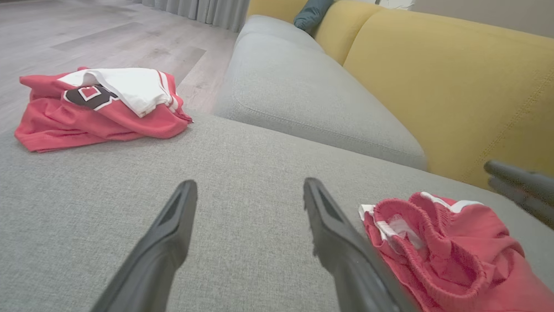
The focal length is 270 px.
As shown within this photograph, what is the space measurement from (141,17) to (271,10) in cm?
128.8

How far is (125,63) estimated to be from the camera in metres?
1.47

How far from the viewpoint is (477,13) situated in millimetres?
1210

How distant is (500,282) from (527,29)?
3.732ft

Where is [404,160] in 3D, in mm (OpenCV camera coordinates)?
(318, 12, 706)

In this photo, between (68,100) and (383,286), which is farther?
(68,100)

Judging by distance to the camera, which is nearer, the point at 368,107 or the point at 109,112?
the point at 109,112

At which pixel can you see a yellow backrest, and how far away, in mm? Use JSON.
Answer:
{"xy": [476, 92], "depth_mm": 706}

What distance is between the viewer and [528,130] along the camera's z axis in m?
0.62

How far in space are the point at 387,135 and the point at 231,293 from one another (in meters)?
0.63

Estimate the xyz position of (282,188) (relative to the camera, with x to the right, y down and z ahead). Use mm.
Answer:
(6, 37, 310)

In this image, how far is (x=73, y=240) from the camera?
0.599ft

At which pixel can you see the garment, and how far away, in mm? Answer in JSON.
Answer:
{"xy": [447, 262], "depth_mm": 241}

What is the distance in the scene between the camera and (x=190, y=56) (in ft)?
6.46

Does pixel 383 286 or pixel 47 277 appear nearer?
pixel 383 286

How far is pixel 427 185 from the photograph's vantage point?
452 mm

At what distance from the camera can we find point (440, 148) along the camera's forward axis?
760 mm

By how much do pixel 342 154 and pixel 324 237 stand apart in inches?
15.43

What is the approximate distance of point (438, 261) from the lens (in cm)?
24.0
